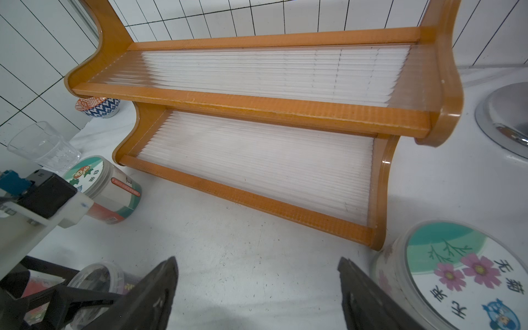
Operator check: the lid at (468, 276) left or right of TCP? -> Right, I think.
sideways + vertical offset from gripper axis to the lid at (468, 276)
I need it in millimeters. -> Shift 158 millimeters right and 43 millimeters down.
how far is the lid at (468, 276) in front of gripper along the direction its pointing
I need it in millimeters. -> Roughly 27 millimeters ahead of the tips.
